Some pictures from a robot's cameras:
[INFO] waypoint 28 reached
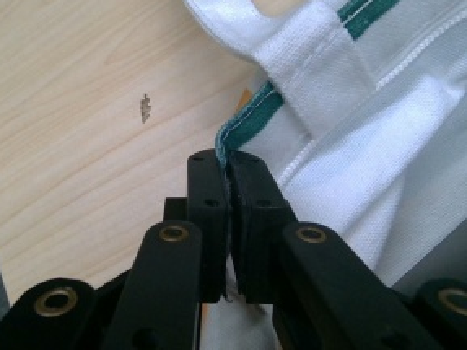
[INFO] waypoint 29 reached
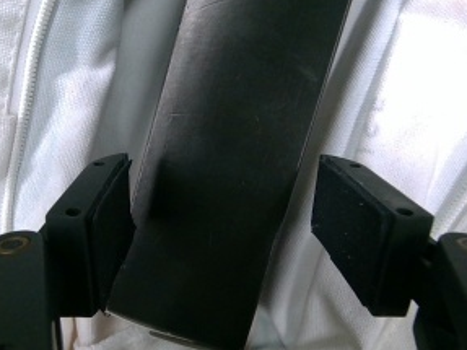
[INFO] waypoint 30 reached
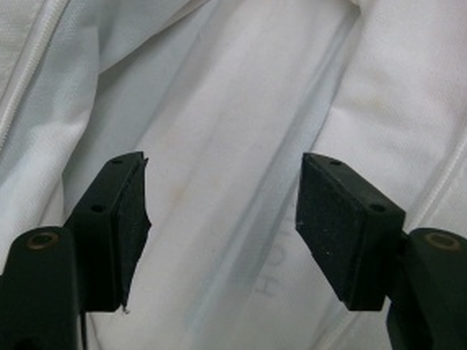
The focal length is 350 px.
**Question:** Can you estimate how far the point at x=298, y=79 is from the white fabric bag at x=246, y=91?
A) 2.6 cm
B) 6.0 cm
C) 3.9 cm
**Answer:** A

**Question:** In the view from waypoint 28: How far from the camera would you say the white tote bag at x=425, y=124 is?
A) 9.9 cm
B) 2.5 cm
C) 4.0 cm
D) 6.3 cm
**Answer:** A

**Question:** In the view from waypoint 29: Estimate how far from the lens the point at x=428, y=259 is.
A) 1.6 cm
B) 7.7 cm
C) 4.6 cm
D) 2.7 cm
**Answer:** B

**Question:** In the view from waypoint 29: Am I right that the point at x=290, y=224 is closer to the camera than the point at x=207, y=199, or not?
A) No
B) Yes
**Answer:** A

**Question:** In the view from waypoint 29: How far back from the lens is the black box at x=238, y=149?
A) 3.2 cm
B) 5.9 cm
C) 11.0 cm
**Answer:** C

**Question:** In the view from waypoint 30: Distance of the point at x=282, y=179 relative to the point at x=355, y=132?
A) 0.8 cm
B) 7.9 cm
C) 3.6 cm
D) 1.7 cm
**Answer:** C

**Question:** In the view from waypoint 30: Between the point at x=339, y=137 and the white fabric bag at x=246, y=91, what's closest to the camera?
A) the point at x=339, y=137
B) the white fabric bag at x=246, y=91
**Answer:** A

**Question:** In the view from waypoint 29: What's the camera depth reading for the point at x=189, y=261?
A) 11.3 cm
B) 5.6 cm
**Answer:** A

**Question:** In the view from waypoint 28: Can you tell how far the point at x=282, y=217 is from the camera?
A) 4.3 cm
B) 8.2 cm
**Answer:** B

